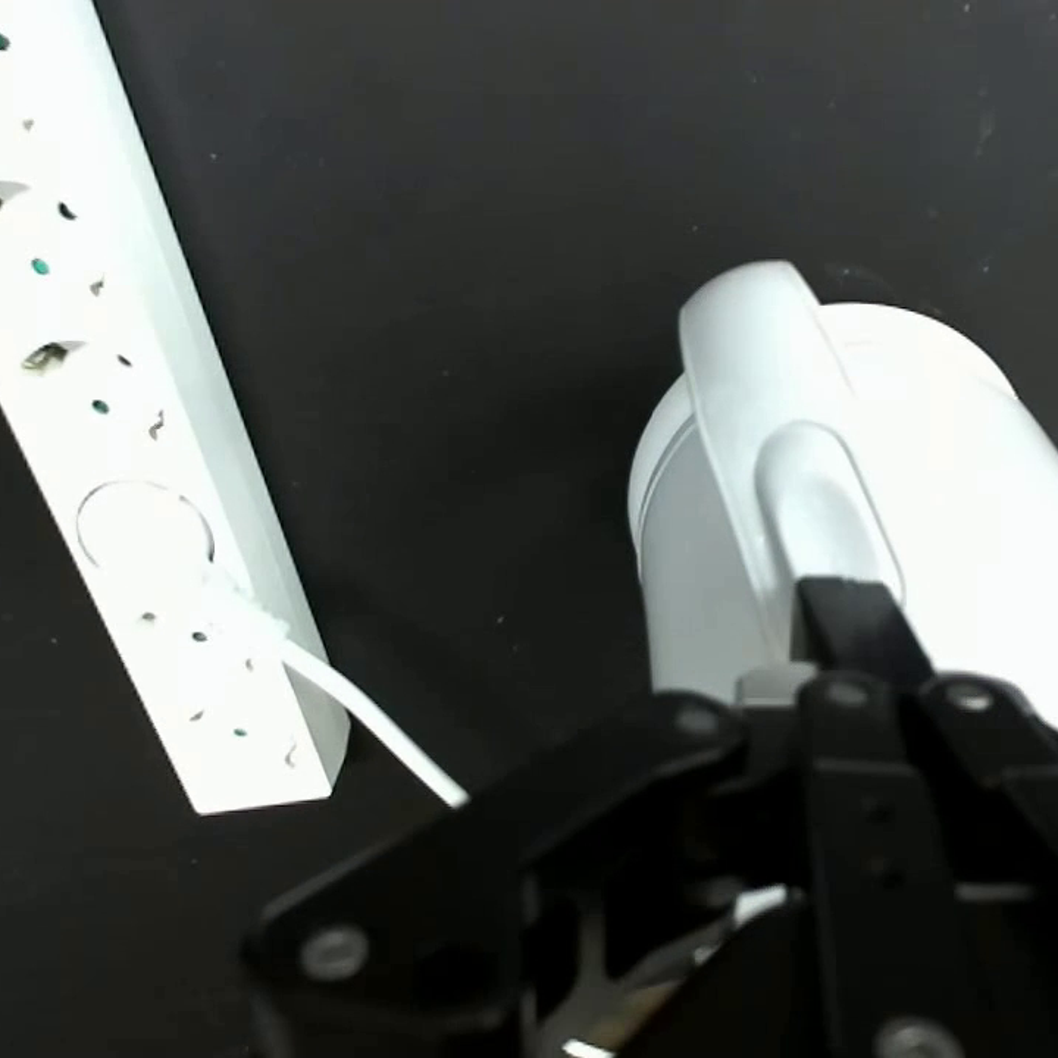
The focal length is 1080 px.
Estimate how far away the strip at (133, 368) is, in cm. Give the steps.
True size: about 6.0 cm
Opposite edges: (11, 428), (210, 332)
Apparent size = sqrt((210 - 11)^2 + (428 - 332)^2) = 221 px
Distance from the camera = focal length * true size / apparent size = 1080 * 6.0 / 221 = 29.3 cm
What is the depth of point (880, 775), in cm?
10.4
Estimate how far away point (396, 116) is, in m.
0.299
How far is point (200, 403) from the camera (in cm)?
31.7
